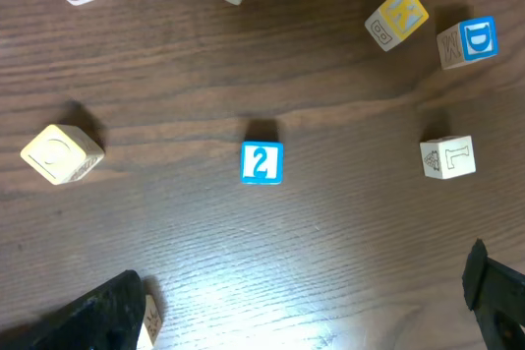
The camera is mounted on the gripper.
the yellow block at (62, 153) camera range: 0.209 m
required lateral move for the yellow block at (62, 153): left
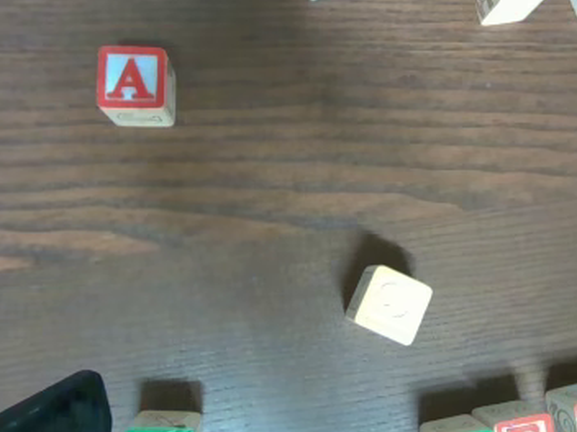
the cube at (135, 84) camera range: 0.240 m
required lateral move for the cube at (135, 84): left
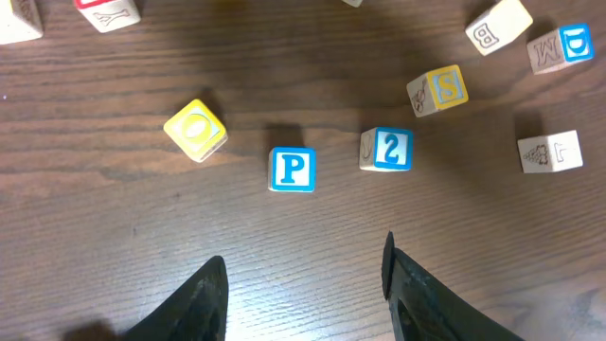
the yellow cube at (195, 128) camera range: 0.199 m
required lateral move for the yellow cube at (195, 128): left
